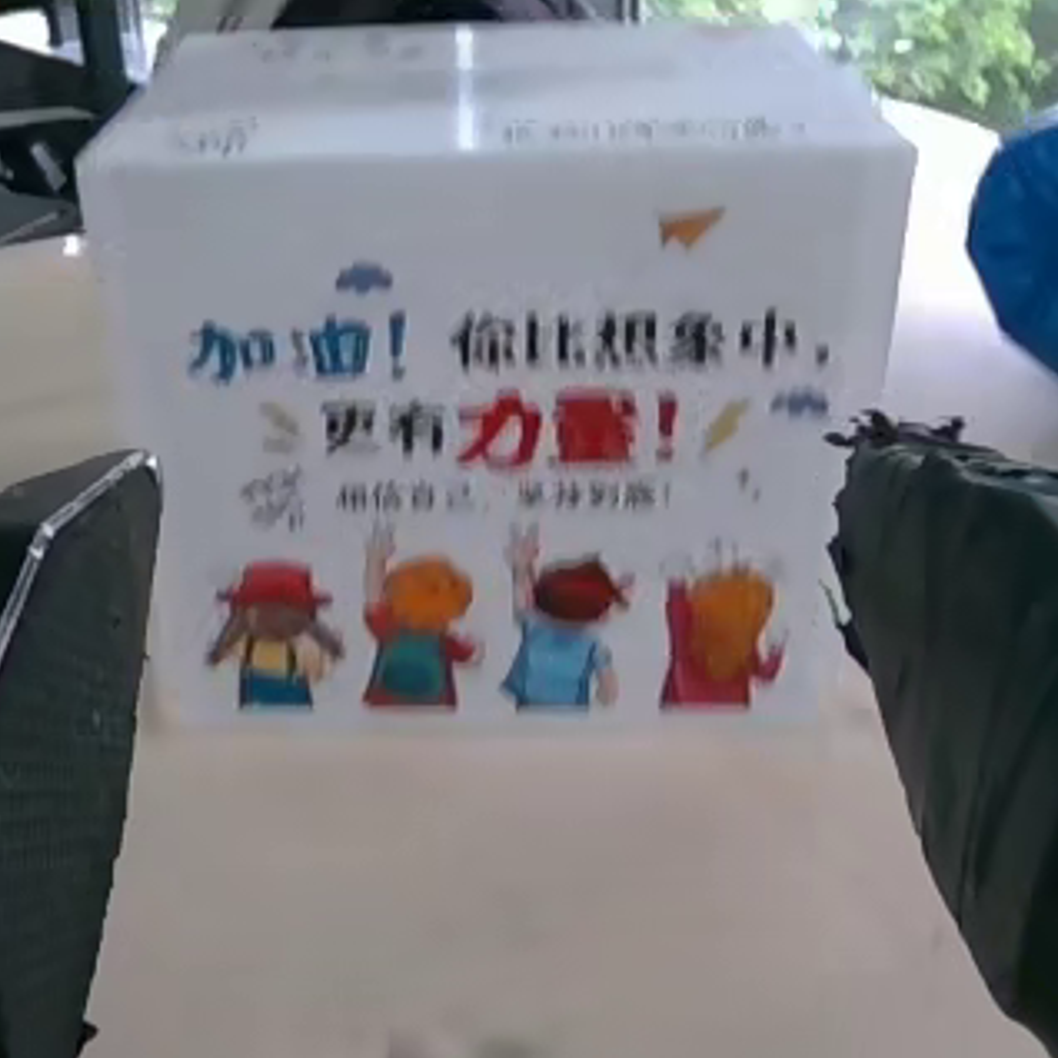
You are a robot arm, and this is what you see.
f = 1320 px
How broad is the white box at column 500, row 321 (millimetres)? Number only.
155
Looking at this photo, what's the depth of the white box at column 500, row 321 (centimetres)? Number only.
26
